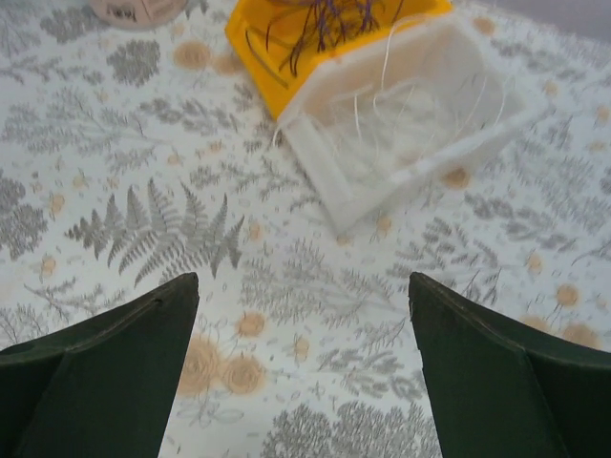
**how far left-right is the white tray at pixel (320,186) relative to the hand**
1.3 cm right

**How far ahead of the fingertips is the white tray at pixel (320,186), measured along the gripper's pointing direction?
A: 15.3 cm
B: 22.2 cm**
A: 15.3 cm

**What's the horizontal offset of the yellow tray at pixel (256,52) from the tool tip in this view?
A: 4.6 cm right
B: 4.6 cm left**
B: 4.6 cm left

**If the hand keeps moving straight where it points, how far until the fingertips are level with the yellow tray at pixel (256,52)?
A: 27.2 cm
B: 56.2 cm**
A: 27.2 cm

